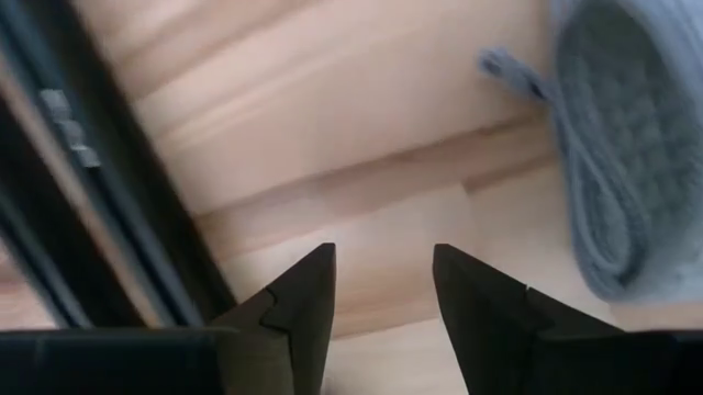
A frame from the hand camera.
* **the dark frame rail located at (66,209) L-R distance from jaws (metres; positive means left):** +0.135
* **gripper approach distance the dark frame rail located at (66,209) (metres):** 0.045
